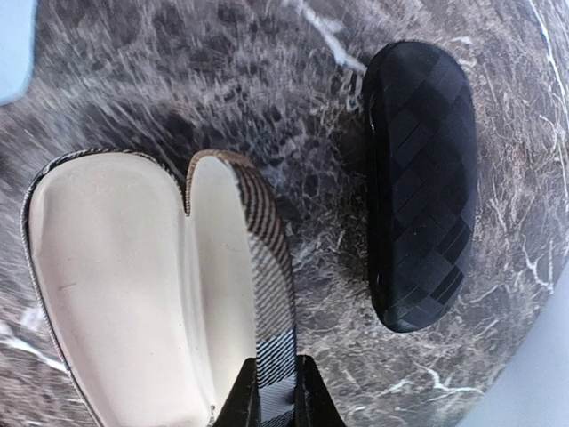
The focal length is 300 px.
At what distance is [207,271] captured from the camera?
119 millimetres

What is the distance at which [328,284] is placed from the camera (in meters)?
0.167

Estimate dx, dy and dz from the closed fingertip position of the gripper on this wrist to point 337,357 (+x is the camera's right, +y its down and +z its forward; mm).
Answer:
(40, 43, 91)

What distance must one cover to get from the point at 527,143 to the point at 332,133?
20.7cm

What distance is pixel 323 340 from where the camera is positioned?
17.7cm

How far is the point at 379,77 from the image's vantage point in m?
0.123

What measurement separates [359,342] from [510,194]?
0.180m

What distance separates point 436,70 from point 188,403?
0.209 meters

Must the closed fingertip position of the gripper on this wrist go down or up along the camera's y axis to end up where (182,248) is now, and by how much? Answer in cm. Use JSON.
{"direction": "up", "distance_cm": 3.8}

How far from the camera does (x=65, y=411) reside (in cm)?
13.6

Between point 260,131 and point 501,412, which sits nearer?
point 260,131

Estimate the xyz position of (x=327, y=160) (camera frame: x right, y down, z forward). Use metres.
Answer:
(0.026, -0.027, 0.150)

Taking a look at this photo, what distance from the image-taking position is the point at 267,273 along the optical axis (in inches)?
2.56

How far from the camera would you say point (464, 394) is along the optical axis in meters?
0.273

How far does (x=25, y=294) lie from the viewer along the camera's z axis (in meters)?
0.117

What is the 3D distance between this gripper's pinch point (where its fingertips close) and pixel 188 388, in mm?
72

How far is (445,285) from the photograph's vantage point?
0.476 feet

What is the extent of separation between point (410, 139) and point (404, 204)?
30 mm

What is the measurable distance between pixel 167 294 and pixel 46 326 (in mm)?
80

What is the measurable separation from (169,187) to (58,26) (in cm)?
9.6

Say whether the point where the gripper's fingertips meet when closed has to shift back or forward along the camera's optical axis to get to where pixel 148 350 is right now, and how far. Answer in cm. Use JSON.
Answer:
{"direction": "forward", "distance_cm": 3.1}

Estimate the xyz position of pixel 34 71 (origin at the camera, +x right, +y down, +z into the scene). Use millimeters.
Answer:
(-109, -64, 97)

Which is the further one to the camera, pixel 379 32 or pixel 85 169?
pixel 379 32

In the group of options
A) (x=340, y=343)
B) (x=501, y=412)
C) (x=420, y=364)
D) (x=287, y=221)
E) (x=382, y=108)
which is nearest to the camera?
(x=382, y=108)

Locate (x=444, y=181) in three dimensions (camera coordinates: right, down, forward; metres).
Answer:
(0.080, -0.016, 0.129)

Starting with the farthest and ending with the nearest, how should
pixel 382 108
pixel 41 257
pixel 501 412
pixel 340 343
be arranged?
pixel 501 412 > pixel 340 343 > pixel 382 108 > pixel 41 257

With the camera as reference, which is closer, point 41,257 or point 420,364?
point 41,257
